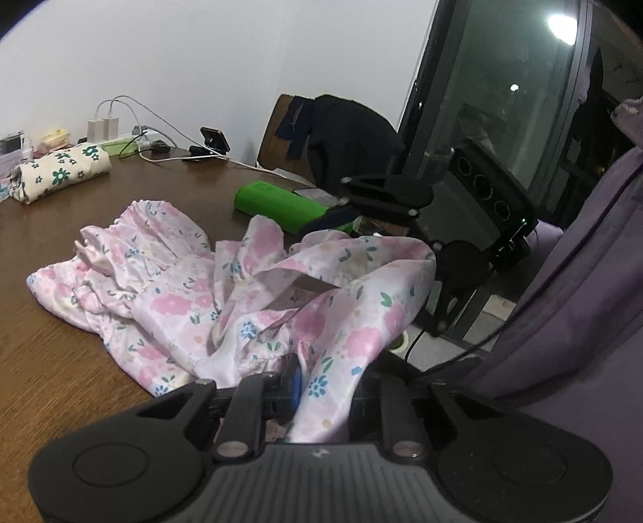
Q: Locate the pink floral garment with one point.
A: x=193, y=282
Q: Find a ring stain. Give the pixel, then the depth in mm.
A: I can't find the ring stain in this picture.
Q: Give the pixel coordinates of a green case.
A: x=277, y=205
